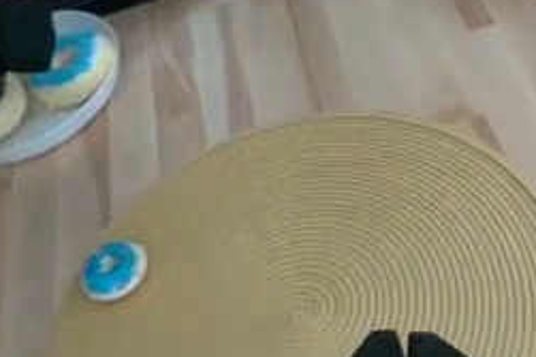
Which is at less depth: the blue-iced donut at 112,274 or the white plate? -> The blue-iced donut
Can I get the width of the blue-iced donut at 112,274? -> 4.5 centimeters
